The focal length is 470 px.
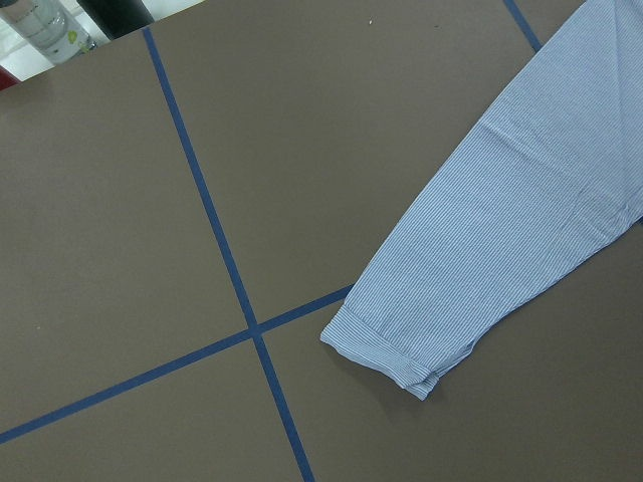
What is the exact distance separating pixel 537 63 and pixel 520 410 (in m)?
0.364

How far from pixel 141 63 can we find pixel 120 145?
0.351 feet

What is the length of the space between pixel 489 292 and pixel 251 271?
24.3 cm

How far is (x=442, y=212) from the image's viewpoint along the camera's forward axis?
48.5cm

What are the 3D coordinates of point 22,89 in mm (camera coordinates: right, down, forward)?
(-372, -191, 577)

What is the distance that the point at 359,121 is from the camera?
0.520 metres

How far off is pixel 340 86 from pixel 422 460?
40.0 centimetres

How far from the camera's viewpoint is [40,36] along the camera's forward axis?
2.072ft

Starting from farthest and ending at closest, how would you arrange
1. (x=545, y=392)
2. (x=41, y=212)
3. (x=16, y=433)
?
(x=41, y=212)
(x=16, y=433)
(x=545, y=392)

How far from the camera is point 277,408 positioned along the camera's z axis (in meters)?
0.461

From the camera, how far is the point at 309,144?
0.520 meters

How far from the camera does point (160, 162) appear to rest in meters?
0.534

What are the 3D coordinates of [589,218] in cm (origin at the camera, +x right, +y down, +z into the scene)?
(26.8, -2.6, 46.9)

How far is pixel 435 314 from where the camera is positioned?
1.528ft

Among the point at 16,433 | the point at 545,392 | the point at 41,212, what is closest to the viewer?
the point at 545,392

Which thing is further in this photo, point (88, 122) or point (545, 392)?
point (88, 122)

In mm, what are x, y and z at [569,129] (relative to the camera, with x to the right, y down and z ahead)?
(260, -121, 491)

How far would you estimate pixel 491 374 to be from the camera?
1.470 ft

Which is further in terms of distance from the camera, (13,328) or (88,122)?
(88,122)

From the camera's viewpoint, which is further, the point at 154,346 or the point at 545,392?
the point at 154,346

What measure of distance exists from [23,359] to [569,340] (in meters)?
0.560

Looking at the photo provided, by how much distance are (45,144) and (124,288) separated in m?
0.210

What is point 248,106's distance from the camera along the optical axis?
0.538 metres
